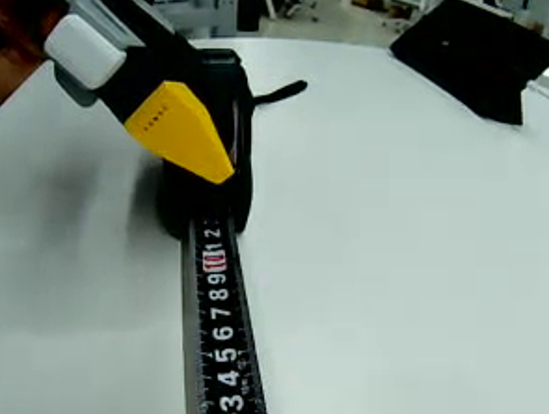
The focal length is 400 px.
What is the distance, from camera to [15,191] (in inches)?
9.17

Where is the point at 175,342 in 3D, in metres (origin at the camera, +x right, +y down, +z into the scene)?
(-0.042, 0.057, 0.158)

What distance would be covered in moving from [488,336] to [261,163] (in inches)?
7.15

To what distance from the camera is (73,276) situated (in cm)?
18.0

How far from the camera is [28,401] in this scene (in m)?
0.124

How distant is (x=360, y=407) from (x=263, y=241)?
0.102m

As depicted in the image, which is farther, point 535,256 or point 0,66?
point 0,66

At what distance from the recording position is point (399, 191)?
10.41 inches

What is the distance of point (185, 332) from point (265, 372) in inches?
1.55

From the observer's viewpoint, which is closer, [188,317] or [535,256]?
[188,317]

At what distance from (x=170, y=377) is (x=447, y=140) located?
31.6 centimetres

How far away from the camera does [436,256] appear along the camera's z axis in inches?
8.56

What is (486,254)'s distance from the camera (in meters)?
0.225

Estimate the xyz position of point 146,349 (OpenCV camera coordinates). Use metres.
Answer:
(-0.055, 0.060, 0.153)

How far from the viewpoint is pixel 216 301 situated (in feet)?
0.494

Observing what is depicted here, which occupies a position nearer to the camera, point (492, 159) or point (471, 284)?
point (471, 284)

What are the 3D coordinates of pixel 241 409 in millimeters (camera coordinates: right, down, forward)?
(-10, 64, 113)

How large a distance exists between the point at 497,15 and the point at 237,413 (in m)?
0.553

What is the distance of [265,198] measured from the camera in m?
0.242

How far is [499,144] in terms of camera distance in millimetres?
363

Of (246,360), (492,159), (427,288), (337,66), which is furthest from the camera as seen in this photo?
(337,66)

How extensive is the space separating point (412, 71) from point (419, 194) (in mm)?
312

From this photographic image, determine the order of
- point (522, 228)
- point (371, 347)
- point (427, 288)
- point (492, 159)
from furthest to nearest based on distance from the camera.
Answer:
point (492, 159) → point (522, 228) → point (427, 288) → point (371, 347)
